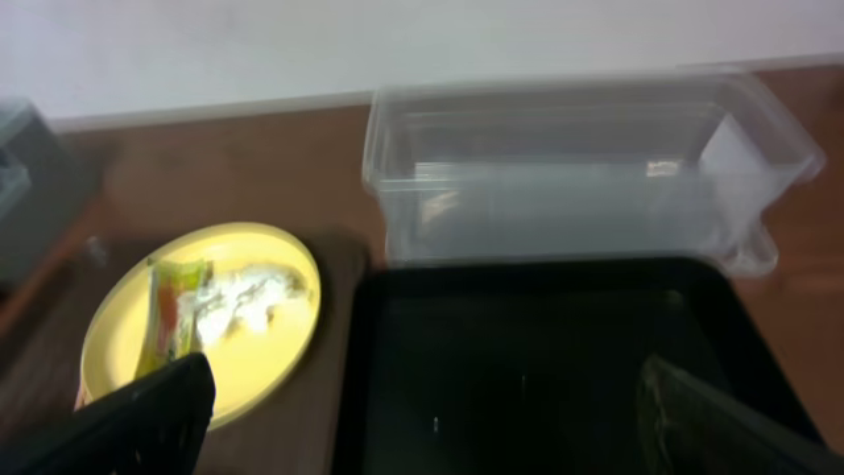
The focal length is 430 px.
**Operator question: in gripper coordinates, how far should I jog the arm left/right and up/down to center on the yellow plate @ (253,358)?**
12.6 centimeters to the left, then 14.9 centimeters down.

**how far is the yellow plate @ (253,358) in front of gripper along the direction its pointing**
18.4 centimeters.

